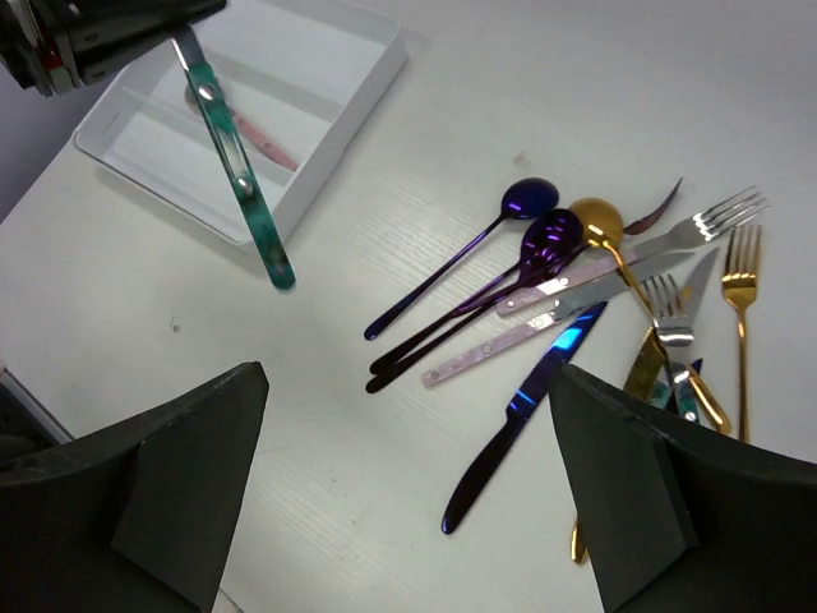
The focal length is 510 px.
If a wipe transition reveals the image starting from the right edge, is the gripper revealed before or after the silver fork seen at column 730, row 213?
after
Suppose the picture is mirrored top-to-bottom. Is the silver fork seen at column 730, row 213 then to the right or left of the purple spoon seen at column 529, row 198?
right
